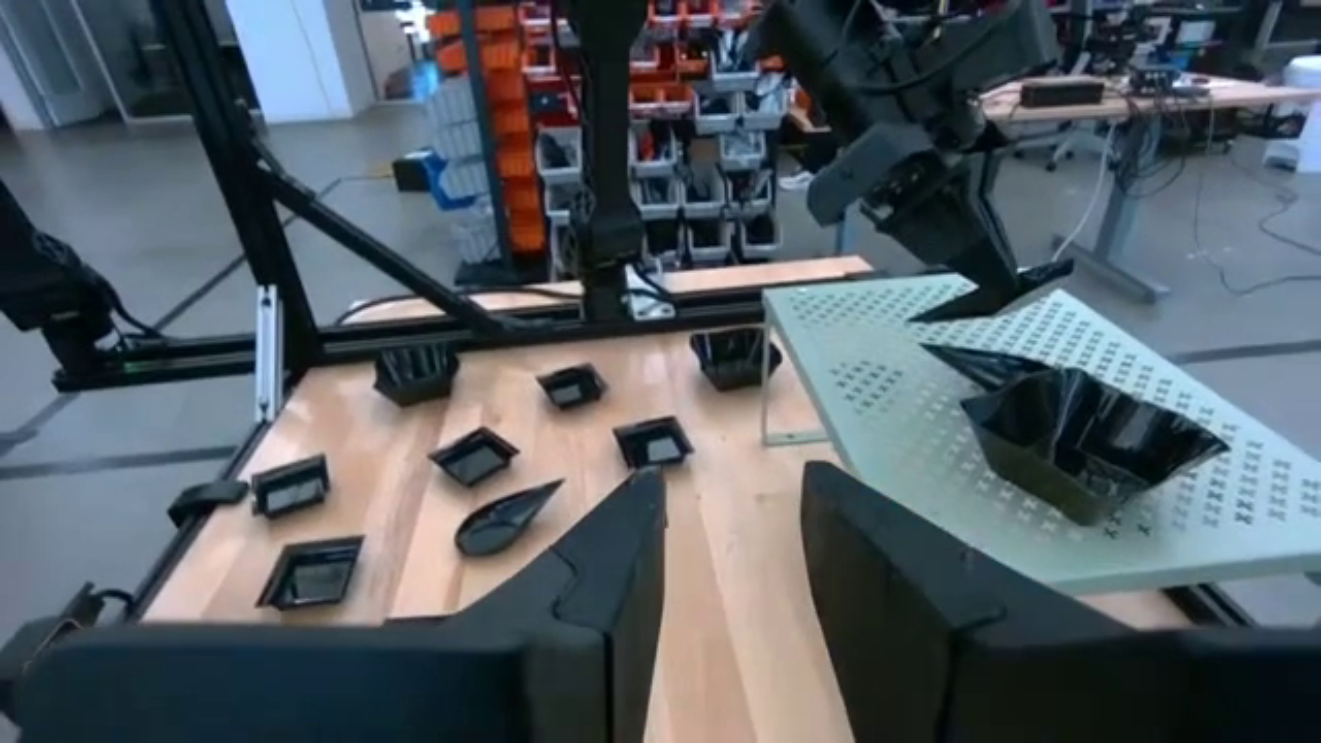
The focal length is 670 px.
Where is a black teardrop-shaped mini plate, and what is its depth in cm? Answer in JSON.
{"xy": [492, 527], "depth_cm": 52.4}
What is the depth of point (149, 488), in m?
1.916
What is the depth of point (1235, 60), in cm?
347.0
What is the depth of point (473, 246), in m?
2.809
